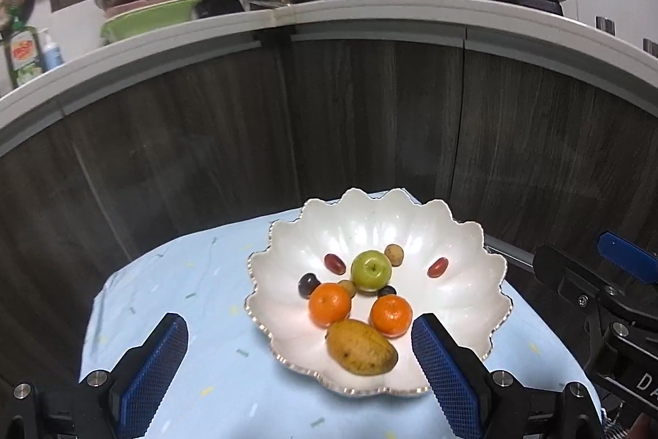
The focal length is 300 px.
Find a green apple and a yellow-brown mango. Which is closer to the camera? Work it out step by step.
Green apple: pixel (371, 270), depth ≈ 32.9 cm
Yellow-brown mango: pixel (361, 353), depth ≈ 25.9 cm
Compare the depths: 25.9 < 32.9
Closer: yellow-brown mango
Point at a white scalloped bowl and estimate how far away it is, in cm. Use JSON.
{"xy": [451, 293], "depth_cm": 32.8}
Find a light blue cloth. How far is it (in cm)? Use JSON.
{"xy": [215, 342], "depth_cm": 32.9}
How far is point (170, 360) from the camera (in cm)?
9.2
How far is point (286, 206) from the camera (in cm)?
77.9
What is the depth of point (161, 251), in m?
0.468
